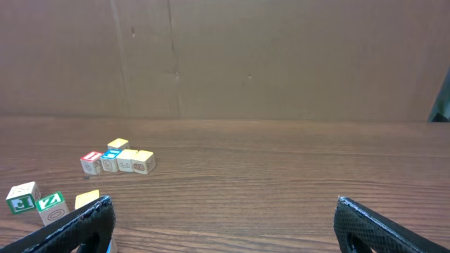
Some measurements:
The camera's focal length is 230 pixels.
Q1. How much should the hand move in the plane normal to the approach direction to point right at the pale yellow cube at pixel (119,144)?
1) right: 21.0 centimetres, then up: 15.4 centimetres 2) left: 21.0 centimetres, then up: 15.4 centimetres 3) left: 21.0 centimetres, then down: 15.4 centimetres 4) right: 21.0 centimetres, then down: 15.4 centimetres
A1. 3)

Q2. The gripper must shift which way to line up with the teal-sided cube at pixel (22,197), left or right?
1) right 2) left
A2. 2)

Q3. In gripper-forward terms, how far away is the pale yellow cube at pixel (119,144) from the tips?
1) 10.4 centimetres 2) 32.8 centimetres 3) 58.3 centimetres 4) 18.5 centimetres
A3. 2)

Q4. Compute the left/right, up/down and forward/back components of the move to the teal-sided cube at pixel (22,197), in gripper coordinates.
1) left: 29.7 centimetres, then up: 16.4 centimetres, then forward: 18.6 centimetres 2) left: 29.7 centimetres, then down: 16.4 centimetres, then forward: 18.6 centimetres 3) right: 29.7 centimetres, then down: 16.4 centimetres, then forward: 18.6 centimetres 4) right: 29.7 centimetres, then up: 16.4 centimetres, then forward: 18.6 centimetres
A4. 2)

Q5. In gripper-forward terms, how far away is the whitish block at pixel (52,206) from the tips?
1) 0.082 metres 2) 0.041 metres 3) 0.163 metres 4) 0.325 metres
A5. 3)

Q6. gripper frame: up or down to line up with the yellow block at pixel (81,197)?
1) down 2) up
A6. 1)

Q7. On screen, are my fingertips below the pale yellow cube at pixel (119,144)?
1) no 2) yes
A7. 2)

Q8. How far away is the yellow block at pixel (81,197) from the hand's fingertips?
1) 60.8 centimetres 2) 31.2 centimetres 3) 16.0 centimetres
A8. 2)

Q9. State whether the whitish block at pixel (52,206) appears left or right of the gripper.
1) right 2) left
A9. 2)

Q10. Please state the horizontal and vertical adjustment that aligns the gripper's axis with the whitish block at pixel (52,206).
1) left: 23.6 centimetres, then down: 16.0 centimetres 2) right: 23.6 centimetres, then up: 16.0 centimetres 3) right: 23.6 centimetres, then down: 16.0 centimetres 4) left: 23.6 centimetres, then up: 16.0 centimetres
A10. 1)

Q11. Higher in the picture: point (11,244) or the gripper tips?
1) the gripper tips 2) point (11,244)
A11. 1)

